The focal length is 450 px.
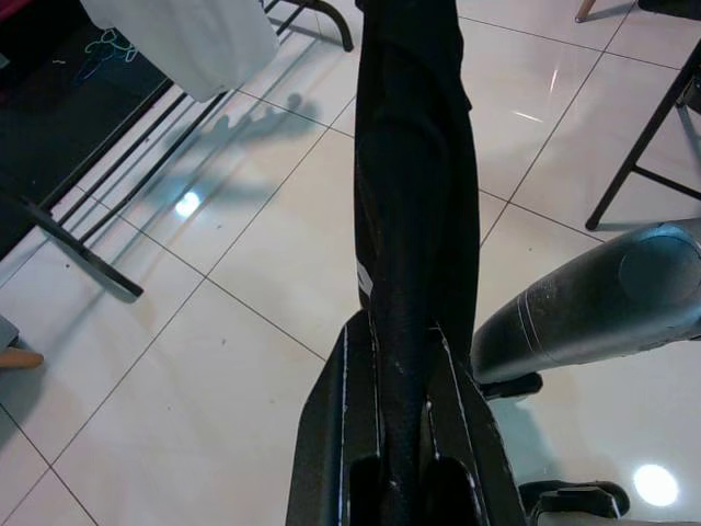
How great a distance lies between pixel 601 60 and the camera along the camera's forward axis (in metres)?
1.151

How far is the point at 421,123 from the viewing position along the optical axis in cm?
11.2

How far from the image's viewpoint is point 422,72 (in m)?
0.120

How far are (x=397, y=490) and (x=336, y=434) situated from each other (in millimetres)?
13

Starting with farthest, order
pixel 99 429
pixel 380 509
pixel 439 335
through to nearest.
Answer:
pixel 99 429 → pixel 439 335 → pixel 380 509

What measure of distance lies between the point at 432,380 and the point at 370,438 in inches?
0.68

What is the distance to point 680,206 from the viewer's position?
95.8cm

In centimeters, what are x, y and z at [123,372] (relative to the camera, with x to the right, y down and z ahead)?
(-54.3, 26.3, 104.3)

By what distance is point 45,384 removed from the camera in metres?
1.063

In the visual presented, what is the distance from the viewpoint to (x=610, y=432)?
31.13 inches

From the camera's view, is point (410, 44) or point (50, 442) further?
point (50, 442)

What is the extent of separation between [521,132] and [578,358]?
0.846 metres

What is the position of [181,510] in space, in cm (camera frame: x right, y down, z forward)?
(-34.6, 50.3, 88.6)

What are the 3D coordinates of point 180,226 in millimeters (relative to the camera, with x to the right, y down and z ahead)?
(-499, -100, 1279)

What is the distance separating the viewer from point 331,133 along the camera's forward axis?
4.218 ft

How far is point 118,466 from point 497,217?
1004mm

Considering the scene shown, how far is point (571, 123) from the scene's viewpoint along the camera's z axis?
109.4cm

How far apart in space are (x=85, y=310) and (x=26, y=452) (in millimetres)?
341

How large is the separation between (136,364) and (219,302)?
0.778ft

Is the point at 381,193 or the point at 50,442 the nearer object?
the point at 381,193

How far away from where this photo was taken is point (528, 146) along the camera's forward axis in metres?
1.095

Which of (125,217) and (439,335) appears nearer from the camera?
(439,335)

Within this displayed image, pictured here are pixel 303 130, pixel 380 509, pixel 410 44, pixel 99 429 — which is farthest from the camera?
pixel 303 130
